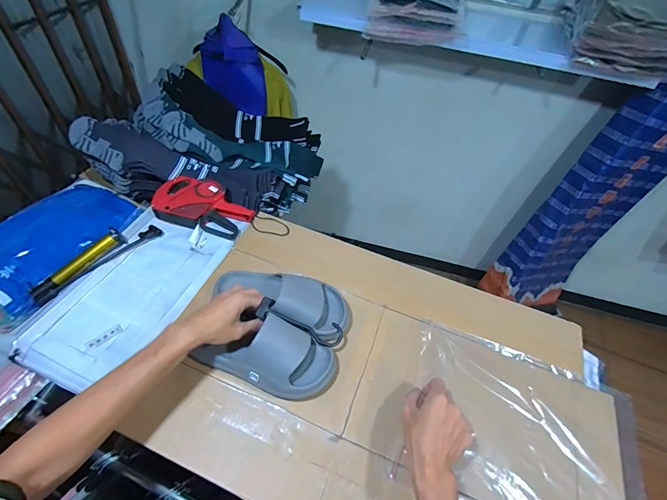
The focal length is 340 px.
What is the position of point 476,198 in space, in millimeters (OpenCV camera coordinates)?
(727, -262, 1721)

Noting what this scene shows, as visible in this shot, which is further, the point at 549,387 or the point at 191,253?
the point at 191,253

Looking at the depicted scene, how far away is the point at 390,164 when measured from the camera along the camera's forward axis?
1.788 m

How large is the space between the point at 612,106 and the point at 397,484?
62.46 inches

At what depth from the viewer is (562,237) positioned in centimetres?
144.2

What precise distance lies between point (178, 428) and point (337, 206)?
1525mm

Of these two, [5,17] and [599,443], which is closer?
[599,443]

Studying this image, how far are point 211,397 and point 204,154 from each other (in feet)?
2.227

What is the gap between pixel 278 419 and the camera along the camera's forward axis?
1.820ft

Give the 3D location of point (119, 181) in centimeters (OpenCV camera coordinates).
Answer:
(-56.6, -18.1, 89.7)

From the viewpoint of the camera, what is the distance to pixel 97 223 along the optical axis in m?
0.796

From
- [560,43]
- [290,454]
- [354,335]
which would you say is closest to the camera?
[290,454]

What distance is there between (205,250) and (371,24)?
0.878 m

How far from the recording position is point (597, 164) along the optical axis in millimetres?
1213

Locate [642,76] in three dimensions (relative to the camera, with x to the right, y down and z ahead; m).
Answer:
(0.918, -0.515, 1.007)

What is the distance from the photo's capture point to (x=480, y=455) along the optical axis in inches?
21.34

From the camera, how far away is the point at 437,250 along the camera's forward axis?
1900mm

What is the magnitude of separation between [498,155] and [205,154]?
1.300 m

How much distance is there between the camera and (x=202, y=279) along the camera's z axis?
28.18 inches

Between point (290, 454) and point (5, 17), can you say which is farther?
point (5, 17)

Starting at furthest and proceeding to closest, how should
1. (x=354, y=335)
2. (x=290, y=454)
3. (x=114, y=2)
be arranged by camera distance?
1. (x=114, y=2)
2. (x=354, y=335)
3. (x=290, y=454)

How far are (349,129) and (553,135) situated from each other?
90.5cm

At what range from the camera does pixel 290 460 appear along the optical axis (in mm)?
521
